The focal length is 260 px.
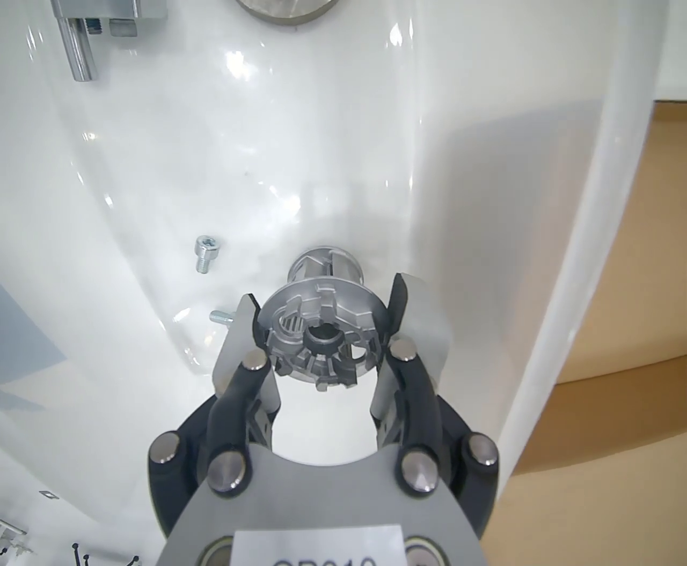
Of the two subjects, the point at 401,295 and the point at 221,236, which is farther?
the point at 221,236

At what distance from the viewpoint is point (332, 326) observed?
0.358 ft

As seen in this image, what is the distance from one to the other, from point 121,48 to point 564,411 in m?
0.363

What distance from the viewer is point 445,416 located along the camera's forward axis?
0.075 meters

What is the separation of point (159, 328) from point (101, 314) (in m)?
0.039

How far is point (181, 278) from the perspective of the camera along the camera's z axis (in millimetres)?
165

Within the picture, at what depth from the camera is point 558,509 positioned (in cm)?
17.7

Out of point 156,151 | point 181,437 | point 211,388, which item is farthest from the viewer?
point 211,388

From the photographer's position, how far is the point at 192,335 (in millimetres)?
187

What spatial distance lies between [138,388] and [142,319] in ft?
0.242

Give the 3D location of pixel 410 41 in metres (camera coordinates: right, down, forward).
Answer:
(0.033, -0.107, 0.109)

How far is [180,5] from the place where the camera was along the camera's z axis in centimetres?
10.0

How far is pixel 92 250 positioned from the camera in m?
0.151

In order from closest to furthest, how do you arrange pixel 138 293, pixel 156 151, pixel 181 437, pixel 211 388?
pixel 181 437
pixel 156 151
pixel 138 293
pixel 211 388

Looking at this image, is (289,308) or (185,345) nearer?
(289,308)

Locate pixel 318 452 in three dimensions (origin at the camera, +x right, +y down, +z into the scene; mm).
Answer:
(-18, 176, 260)

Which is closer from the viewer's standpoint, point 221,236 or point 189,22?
point 189,22

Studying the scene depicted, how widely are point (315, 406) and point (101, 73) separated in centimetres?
25.9

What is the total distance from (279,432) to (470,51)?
1.017 ft

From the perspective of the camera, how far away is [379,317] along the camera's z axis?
105 millimetres

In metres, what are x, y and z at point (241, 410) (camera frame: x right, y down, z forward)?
(-0.026, 0.035, 0.069)

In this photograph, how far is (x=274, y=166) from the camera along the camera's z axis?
0.443 ft

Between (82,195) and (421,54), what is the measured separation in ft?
0.626
